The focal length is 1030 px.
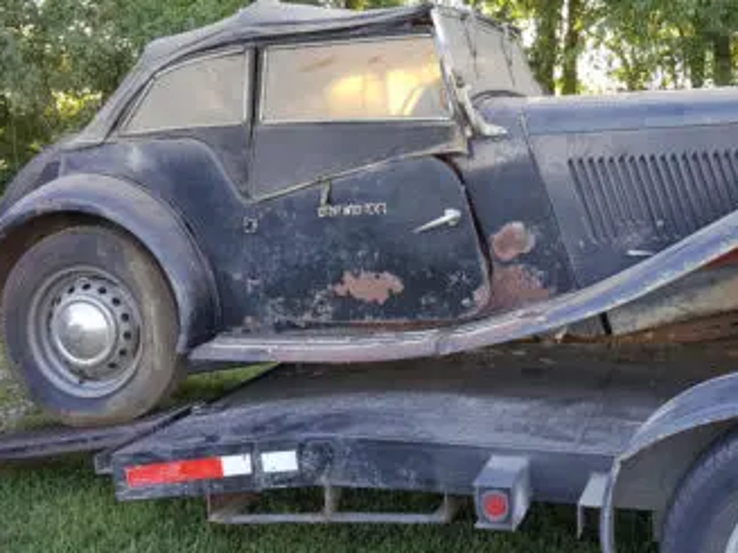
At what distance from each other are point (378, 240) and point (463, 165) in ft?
1.51

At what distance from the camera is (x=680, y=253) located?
3482mm

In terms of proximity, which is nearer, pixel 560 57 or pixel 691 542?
pixel 691 542

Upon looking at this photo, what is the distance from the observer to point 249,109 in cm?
446

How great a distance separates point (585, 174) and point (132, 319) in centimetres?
201

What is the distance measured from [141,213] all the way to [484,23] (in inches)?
72.7

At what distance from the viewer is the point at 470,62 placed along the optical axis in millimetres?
4466

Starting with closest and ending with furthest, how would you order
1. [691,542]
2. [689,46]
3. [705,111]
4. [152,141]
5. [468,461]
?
[691,542] → [468,461] → [705,111] → [152,141] → [689,46]

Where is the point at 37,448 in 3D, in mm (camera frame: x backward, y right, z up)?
(-4174, -1285, -666)

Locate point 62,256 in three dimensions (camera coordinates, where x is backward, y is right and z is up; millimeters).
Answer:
(-4580, -1316, 90)

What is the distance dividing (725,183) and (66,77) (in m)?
12.4

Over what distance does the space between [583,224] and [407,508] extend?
4.44 feet

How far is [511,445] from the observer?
3.25 meters

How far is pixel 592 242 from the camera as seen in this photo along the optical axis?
13.1ft

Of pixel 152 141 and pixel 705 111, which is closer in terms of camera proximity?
pixel 705 111

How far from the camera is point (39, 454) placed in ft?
13.7

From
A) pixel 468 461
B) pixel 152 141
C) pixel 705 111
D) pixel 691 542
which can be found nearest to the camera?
pixel 691 542

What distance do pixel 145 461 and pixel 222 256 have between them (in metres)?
1.13

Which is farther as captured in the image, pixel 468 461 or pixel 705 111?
pixel 705 111

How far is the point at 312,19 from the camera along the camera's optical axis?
4.43 m

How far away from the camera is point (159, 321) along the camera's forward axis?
4449 mm

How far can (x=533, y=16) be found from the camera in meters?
14.9

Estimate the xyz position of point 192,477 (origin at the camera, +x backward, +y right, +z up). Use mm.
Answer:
(-3524, -581, -668)
